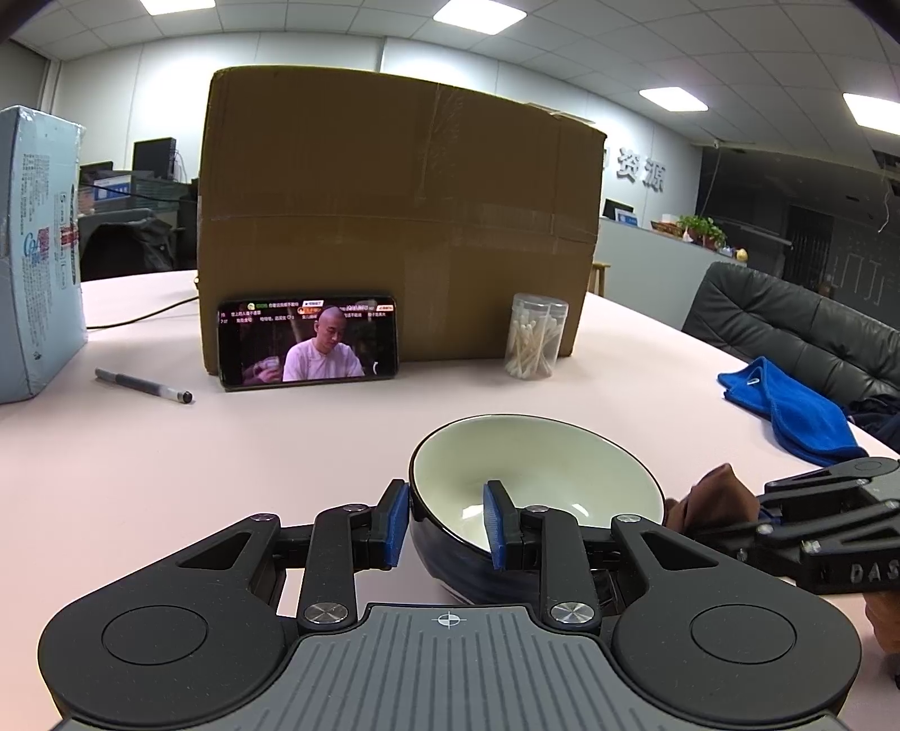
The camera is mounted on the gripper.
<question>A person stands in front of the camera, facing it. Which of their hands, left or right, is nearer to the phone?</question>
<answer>right</answer>
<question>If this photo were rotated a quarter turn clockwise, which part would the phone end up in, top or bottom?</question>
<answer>top</answer>
